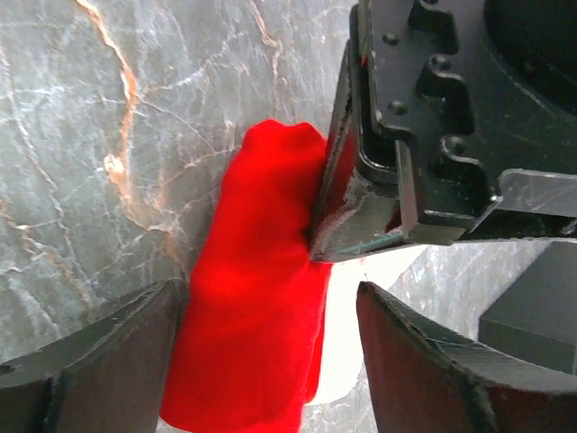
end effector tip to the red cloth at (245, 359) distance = 2.5 cm
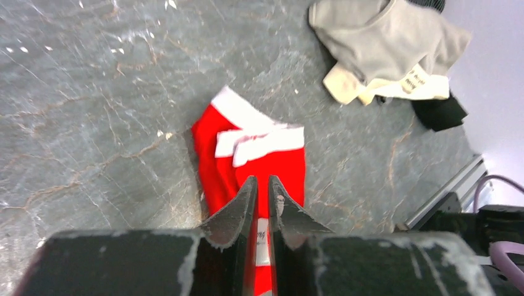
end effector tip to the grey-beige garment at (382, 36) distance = 30.2 cm
